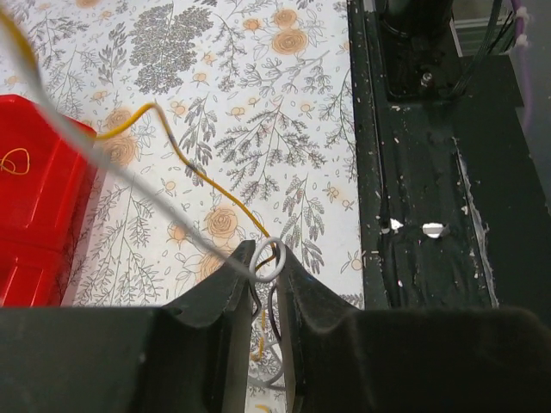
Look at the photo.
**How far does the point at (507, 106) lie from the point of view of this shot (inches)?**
I'd estimate 11.7 inches.

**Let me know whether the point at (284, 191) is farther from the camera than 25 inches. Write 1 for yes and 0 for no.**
0

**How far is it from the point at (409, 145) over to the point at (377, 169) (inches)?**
Around 1.5 inches.

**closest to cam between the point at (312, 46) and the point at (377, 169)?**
The point at (377, 169) is nearer.

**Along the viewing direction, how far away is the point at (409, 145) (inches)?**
The point at (409, 145) sits about 11.7 inches away.

